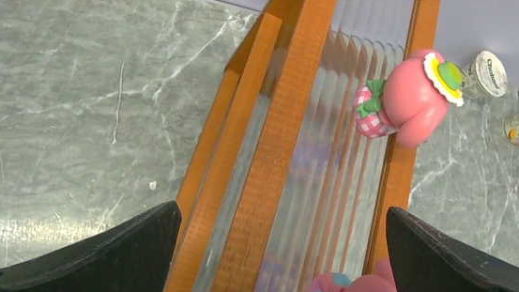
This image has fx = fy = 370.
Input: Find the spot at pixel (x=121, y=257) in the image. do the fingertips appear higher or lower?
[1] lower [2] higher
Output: [2]
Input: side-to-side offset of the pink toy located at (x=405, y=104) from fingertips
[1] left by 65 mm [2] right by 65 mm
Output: [2]
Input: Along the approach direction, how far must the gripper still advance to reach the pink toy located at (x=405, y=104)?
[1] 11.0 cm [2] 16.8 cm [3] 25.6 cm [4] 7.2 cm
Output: [4]
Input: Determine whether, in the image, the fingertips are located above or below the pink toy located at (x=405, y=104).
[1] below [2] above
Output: [1]
